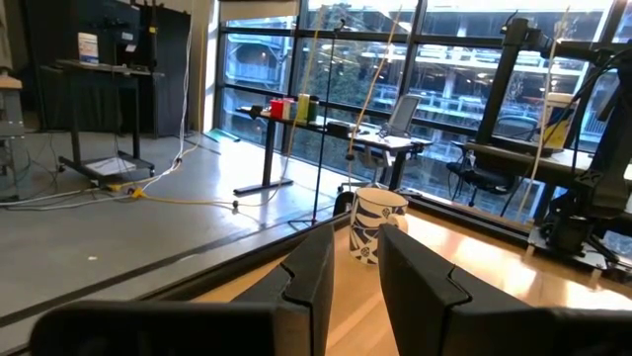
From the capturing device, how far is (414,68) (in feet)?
10.963

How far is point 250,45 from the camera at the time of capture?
4344 mm

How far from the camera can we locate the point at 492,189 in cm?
268.0

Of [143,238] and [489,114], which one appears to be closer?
[489,114]

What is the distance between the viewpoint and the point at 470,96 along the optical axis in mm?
3117

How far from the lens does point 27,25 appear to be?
3.211 meters

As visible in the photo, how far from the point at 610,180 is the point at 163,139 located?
14.962ft

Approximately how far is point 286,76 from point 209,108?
1.360 meters

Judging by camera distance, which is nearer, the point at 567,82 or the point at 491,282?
the point at 491,282

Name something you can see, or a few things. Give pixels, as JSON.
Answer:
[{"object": "white patterned cup", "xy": [376, 222]}]

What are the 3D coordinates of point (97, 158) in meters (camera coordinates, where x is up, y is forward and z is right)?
(0.207, 2.934, -2.054)

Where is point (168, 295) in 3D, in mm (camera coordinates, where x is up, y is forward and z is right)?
(-132, 368, -175)

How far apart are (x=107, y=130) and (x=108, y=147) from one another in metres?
0.344

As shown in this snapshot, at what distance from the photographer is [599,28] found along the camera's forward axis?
7.253 ft

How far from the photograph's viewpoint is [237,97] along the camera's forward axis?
460.6cm

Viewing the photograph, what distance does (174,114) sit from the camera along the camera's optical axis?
417.5cm

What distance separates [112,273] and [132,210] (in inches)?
31.64
